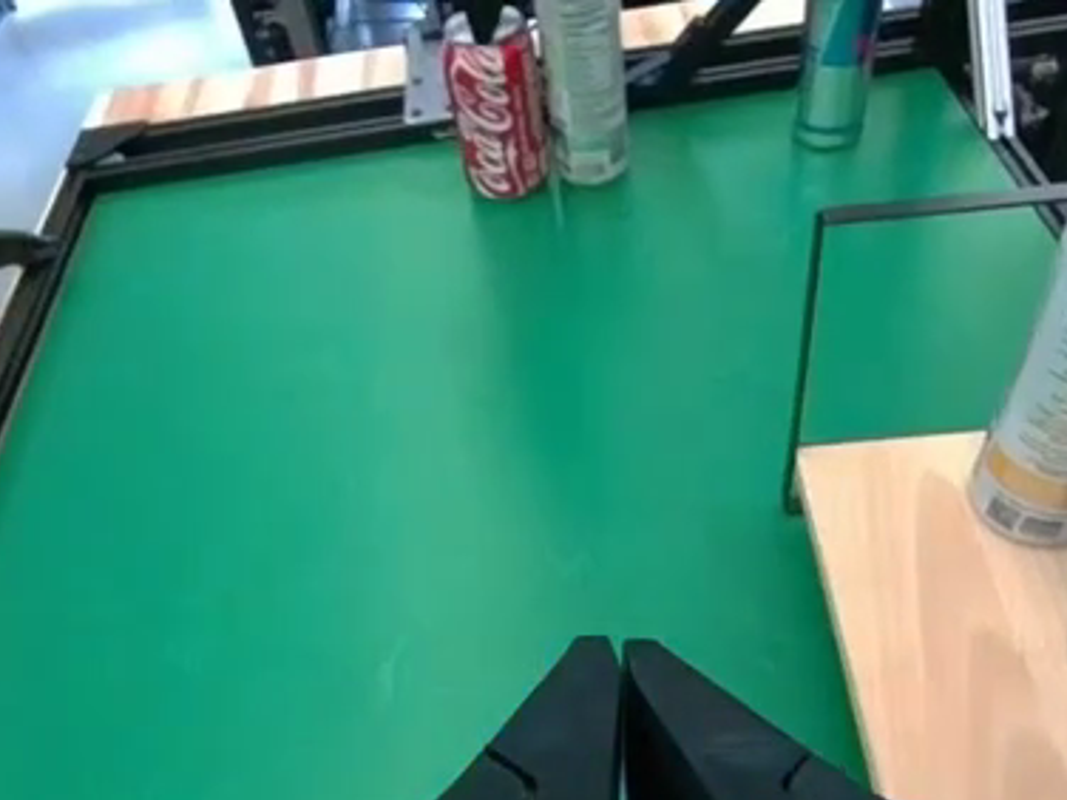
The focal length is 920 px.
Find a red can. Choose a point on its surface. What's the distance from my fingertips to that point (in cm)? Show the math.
Where the fingertips would meet: pixel (615, 680), depth ≈ 11.0 cm
Red can: pixel (495, 75), depth ≈ 63.5 cm
Ahead = object depth − fingertip depth = 63.5 − 11.0 = 52.5 cm
Right of the fingertips ≈ -3.5 cm
Down from the fingertips ≈ -32.7 cm
Total distance = √(ahead² + right² + down²) = √(52.5² + (-3.5)² + (-32.7)²) = 61.9 cm
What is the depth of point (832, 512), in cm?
43.7
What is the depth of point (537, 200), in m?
0.710
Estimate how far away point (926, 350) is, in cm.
56.1
